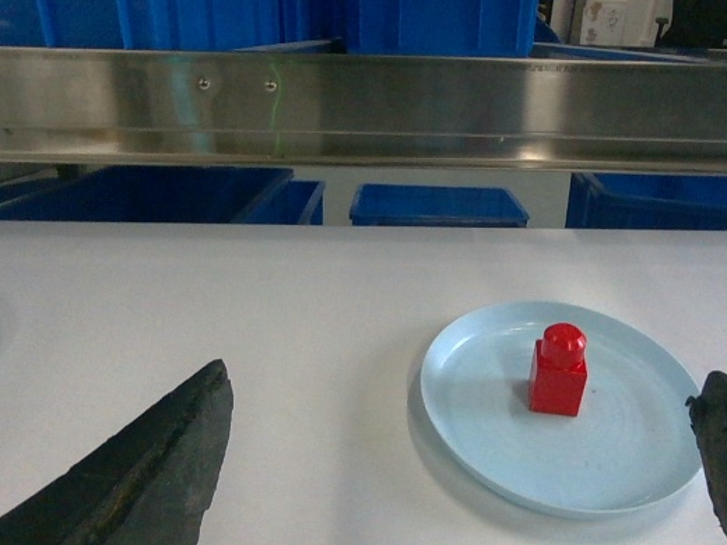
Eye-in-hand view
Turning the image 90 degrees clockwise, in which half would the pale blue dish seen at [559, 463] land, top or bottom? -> Bottom.
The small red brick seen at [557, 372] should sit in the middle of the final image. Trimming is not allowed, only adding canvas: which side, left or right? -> Right.
